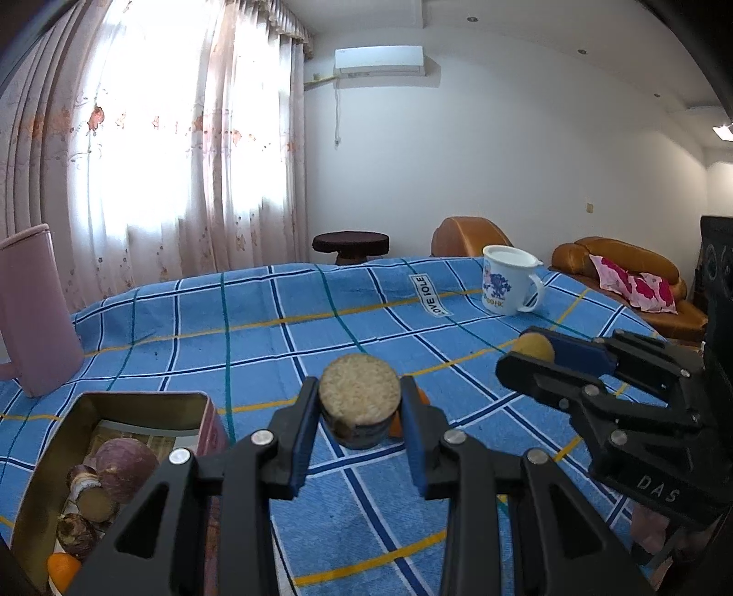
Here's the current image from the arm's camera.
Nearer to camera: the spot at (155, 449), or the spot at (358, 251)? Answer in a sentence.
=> Pretty sure it's the spot at (155, 449).
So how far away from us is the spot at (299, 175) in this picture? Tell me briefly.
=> 216.5 centimetres from the camera.
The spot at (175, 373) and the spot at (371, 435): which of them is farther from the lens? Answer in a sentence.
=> The spot at (175, 373) is the farther one.
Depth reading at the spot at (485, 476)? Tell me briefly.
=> Maybe 5.9 centimetres.
